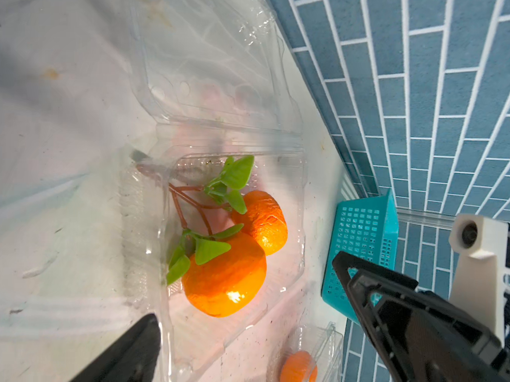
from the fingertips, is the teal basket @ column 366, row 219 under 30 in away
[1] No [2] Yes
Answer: 2
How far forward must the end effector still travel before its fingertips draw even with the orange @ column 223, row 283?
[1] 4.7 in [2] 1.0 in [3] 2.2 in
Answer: 3
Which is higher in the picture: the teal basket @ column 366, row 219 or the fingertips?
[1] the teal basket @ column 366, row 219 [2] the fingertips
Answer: 1
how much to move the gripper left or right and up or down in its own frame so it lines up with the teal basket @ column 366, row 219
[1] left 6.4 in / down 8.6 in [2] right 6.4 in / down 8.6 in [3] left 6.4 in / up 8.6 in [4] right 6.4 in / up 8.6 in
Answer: 2
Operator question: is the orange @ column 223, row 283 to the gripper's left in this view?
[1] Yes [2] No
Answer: 1
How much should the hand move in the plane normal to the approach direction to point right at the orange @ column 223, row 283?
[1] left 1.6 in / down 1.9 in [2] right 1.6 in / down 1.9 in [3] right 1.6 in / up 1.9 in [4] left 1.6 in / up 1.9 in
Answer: 1
